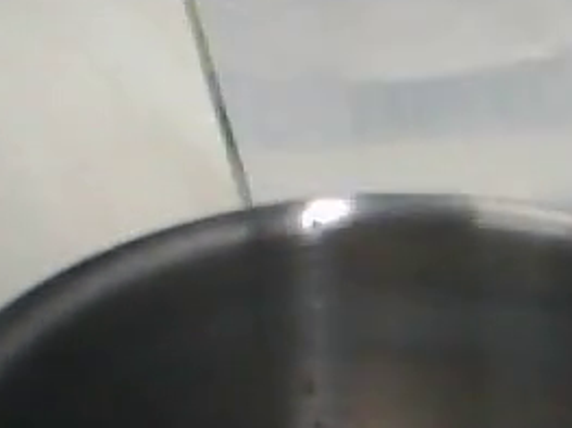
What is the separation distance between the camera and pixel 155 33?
1.466 feet

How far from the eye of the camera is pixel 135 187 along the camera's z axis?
1.019 feet

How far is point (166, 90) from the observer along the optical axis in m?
0.387

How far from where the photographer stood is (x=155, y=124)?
357 millimetres

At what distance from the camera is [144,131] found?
1.149 feet

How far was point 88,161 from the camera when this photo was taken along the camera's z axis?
328mm

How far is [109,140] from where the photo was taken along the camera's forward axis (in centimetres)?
34.2
